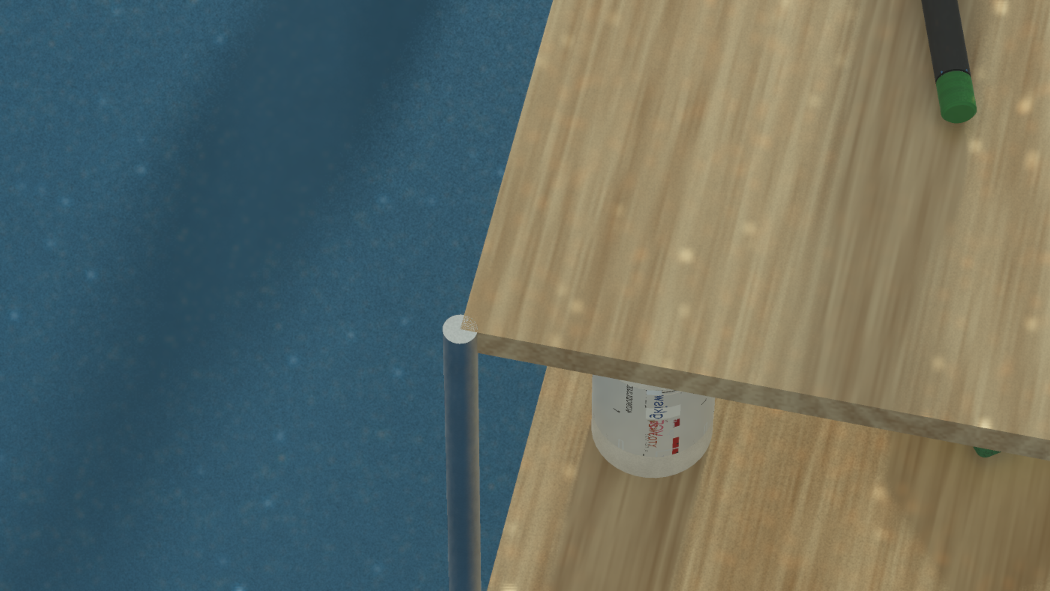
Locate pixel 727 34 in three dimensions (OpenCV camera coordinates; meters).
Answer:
(0.070, -0.091, 1.605)

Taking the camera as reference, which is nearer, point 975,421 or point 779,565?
point 975,421

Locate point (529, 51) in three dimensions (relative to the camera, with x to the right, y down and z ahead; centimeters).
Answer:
(0.2, -11.5, 217.9)

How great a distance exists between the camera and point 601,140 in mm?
1579

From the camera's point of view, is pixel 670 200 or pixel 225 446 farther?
pixel 225 446

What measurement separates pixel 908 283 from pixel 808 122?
7.4 centimetres

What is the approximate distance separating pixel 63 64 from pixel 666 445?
0.531 meters

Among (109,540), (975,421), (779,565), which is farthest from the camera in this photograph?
(109,540)

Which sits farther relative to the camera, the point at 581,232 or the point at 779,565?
the point at 779,565

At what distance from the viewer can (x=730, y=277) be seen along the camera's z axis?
154.7 cm

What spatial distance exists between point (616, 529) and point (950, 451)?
5.24 inches

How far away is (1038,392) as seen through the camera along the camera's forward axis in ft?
4.990

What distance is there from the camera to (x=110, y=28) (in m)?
2.187

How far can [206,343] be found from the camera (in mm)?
2085

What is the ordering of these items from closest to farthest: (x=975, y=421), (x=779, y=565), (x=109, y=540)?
(x=975, y=421)
(x=779, y=565)
(x=109, y=540)

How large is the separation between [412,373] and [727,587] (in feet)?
1.207

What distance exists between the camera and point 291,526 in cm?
203.1

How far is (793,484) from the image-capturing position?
1.765 m

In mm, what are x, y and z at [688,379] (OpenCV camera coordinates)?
(54, 28, 1529)

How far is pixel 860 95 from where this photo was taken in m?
1.590

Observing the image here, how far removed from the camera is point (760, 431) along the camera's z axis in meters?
1.778

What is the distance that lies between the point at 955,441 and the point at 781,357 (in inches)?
2.50

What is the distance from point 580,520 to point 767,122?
23.3 cm
